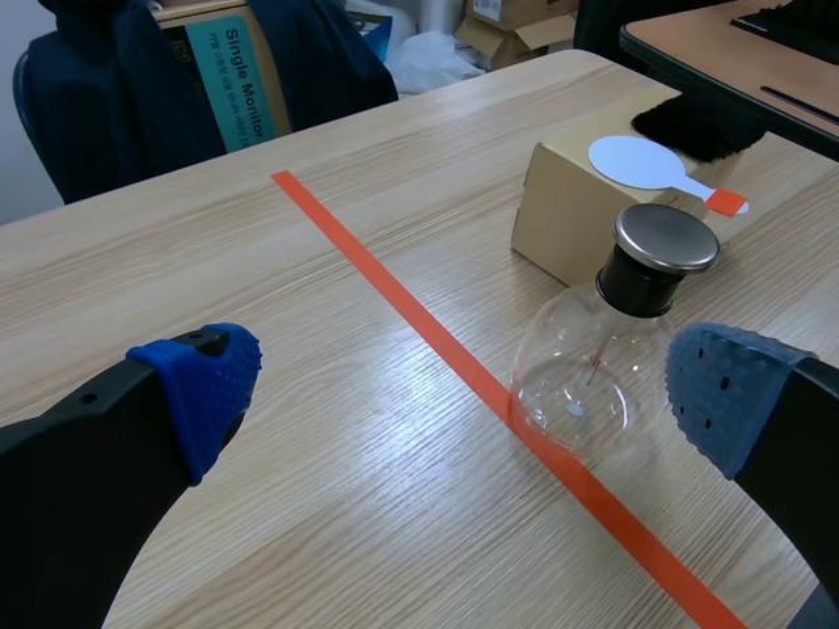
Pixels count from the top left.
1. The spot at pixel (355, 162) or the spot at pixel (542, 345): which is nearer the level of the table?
spot at pixel (355, 162)
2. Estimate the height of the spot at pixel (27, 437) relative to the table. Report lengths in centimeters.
24.7
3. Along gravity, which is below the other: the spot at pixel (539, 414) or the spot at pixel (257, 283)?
spot at pixel (257, 283)
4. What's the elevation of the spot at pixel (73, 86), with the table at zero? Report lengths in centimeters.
4.3
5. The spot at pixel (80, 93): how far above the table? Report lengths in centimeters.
3.7
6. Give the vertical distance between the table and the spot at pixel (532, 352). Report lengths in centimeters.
5.4
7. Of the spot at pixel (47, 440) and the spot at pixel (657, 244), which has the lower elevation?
spot at pixel (657, 244)
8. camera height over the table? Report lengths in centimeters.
30.5
